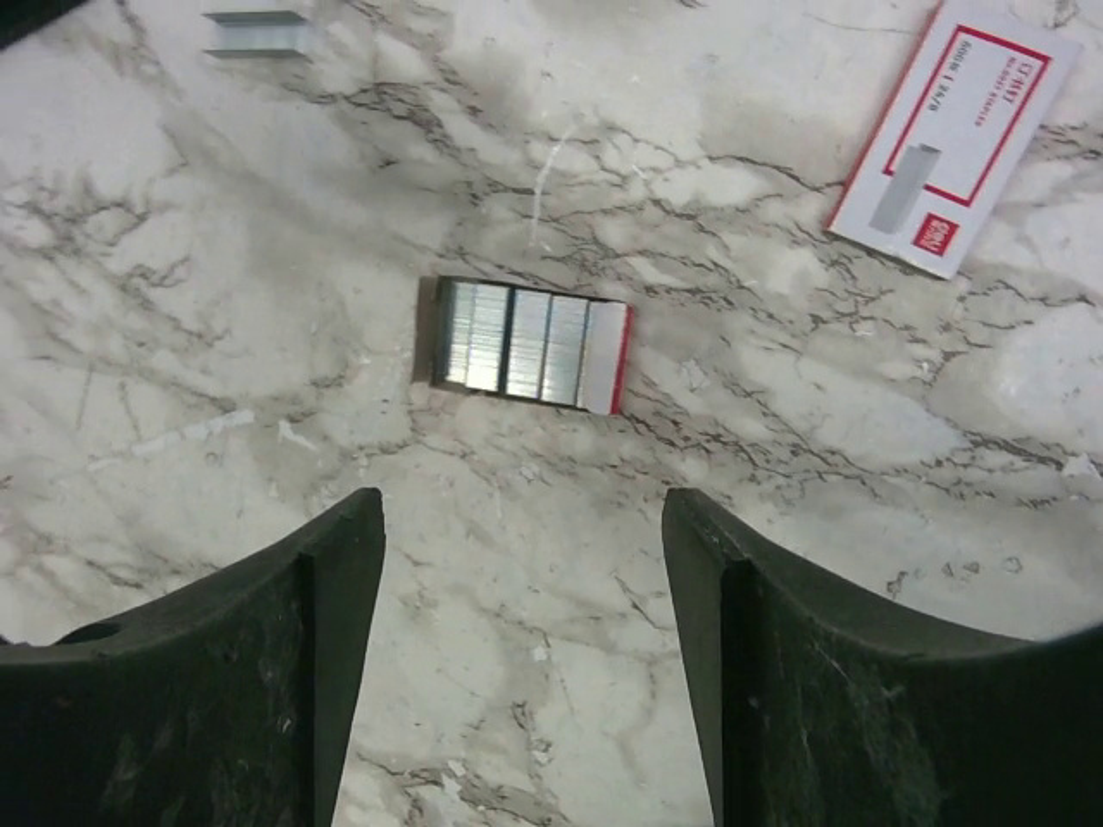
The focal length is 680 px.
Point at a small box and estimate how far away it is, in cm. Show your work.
Location: (986, 73)
Edge pixels: (889, 104), (1013, 168)
Apparent size = √((1013 − 889)² + (168 − 104)²) = 140 px
Real size ≈ 3.9 cm
Distance = focal length × real size ÷ apparent size = 680 × 3.9 ÷ 140 = 18.9 cm
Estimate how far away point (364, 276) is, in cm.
24.9
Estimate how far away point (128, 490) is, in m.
0.291
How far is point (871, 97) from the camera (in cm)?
20.3
